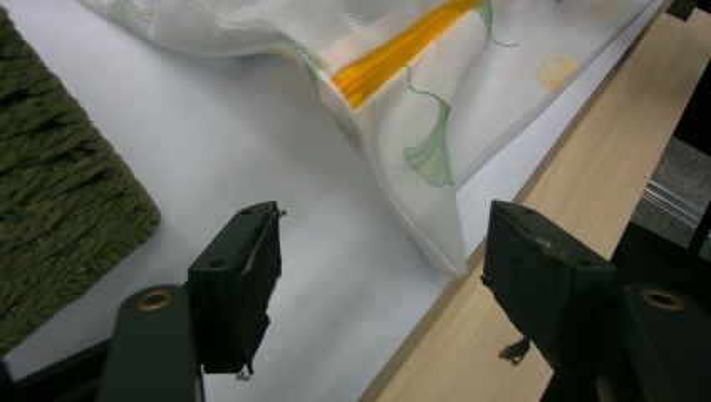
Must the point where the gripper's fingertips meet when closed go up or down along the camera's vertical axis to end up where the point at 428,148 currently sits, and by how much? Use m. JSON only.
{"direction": "up", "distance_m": 0.028}

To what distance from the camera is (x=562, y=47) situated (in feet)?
0.894

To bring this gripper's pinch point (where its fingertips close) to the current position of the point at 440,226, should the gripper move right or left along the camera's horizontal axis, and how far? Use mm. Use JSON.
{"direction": "right", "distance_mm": 24}

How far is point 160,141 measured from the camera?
0.624 ft

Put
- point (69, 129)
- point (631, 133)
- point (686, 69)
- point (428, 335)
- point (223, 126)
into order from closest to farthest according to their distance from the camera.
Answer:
point (69, 129)
point (428, 335)
point (223, 126)
point (631, 133)
point (686, 69)

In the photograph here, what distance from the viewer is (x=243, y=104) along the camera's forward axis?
21.0 centimetres

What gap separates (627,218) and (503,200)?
9.1 cm

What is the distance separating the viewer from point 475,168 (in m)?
0.203

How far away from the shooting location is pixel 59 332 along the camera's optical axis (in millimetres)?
137

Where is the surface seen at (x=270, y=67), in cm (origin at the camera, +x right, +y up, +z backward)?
(-5.4, 8.5, -22.9)

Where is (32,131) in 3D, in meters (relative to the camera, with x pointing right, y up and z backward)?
(-0.086, 0.019, -0.096)

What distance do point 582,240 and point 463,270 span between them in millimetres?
101

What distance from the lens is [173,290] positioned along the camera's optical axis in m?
0.069

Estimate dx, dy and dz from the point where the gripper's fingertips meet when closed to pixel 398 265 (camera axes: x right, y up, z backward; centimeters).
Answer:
(1.0, -2.2, -5.4)

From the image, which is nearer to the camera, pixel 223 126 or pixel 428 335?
pixel 428 335

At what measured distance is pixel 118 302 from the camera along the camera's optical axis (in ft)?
0.477

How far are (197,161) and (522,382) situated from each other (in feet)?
0.617

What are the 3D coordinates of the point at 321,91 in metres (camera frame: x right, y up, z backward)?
(-0.011, 0.034, -0.114)

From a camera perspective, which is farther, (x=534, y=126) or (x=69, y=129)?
(x=534, y=126)

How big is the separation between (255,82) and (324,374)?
6.61 inches

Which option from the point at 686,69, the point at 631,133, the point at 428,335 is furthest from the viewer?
the point at 686,69

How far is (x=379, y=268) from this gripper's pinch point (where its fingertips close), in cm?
5.7

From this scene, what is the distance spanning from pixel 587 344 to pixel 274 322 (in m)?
0.112

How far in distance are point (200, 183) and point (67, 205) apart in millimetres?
65

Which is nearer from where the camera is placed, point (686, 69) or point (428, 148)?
point (428, 148)

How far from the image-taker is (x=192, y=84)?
0.702ft

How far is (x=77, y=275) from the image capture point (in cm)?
13.5
